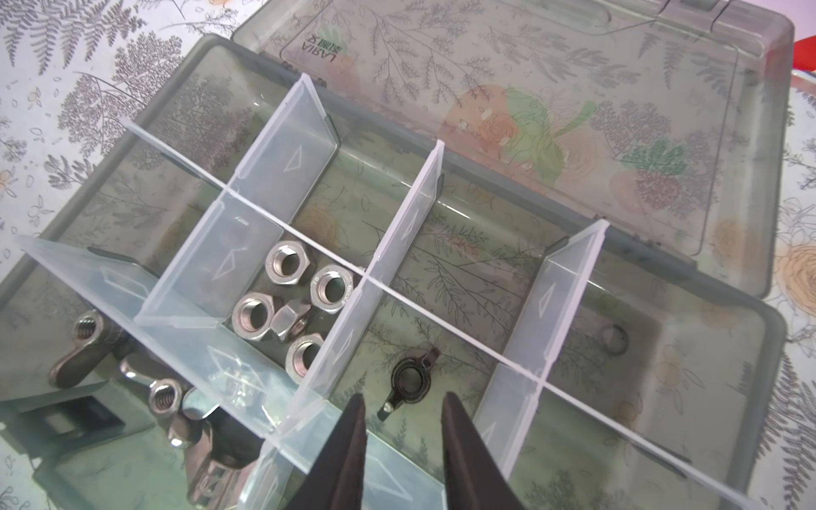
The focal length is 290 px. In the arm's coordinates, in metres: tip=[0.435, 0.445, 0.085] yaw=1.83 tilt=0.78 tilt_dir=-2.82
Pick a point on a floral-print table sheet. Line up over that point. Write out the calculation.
Floral-print table sheet: pixel (89, 55)
Spot straight below the gripper: (406, 386)
Offset right in the picture ≈ -0.252 m
Offset up in the picture ≈ 0.227 m
Picture right, in the arm's axes = (cos(yaw), sin(yaw)) = (cos(1.83), sin(1.83)) = (-0.256, 0.967)
Picture up, in the arm's axes = (-sin(yaw), cos(yaw)) = (-0.967, -0.256)
Move = offset right × picture right + offset up × picture up = -0.252 × (-0.256, 0.967) + 0.227 × (-0.967, -0.256) = (-0.155, -0.302) m
Target = tip + move = (0.435, 0.445) + (-0.155, -0.302) = (0.280, 0.143) m
Length of the move = √((-0.155)² + (-0.302)²) = 0.339 m
Lined up before the move (within 0.02 m)? 0.339 ≥ 0.02, so no
